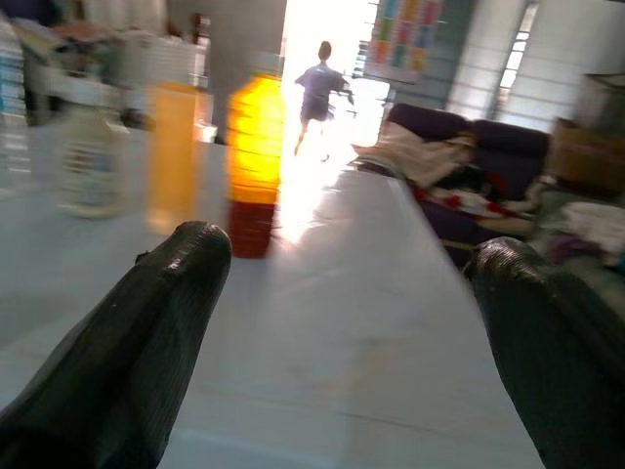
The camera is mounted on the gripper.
Question: Estimate the camera's range to pixel (529, 361). Answer in cm.
Answer: 7.5

Question: Please identify which of pixel (74, 180) and pixel (164, 362) is nearest the camera.
Answer: pixel (164, 362)

Question: Quick one: depth of pixel (413, 338)? Answer in cm.
Answer: 33.1

Question: Work out how far pixel (186, 98) is from the camera's viewpoint. Answer in cm.
Answer: 38.2

Question: I'd like the distance from the camera to pixel (395, 308). Answer in cm.
Answer: 37.6

Question: how far pixel (413, 338) from pixel (186, 98)
Answer in cm.
Answer: 30.8

Question: From where this photo was taken, how far away is pixel (531, 377)? Answer in cm.
Answer: 7.5

